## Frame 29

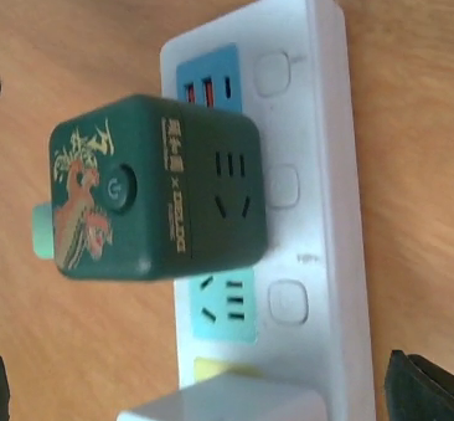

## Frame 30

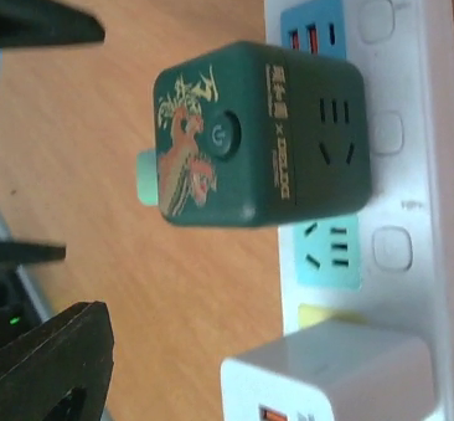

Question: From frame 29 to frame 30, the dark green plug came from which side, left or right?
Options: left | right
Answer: left

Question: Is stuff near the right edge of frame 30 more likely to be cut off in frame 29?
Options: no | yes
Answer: no

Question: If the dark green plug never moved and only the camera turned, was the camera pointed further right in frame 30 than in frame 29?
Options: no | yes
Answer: no

